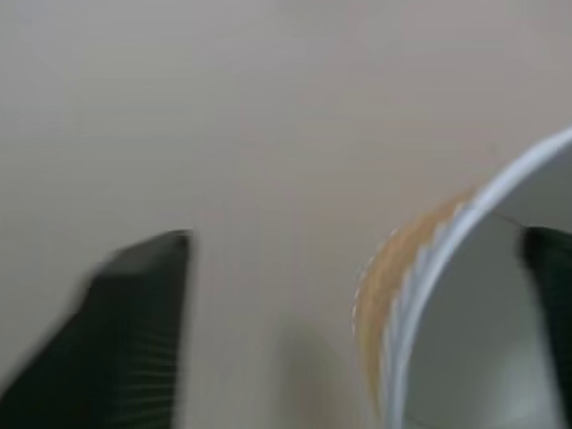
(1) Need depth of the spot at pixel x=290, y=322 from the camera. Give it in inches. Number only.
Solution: 6.2
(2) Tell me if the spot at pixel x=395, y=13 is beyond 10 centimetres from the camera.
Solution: Yes
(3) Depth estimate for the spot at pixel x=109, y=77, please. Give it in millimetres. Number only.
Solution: 159
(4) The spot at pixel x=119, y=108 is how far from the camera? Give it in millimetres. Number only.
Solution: 159
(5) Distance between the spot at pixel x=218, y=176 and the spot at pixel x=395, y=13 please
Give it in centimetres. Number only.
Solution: 6.2
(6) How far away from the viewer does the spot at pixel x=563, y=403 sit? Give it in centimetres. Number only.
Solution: 8.8
